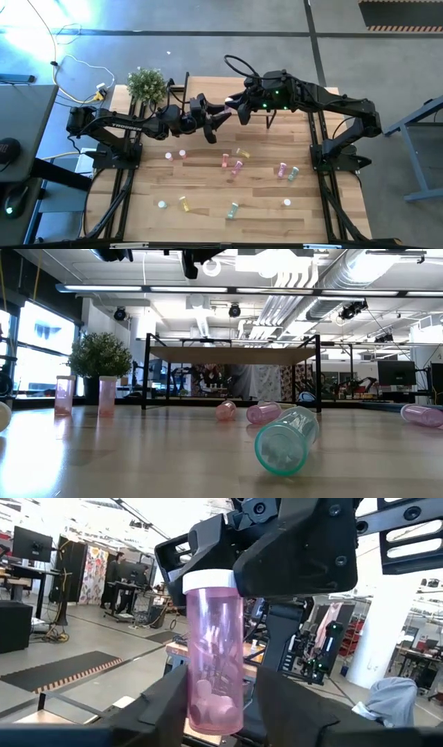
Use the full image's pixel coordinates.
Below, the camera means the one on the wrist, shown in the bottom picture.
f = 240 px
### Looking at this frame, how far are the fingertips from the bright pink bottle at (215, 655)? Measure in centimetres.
~1.3 cm

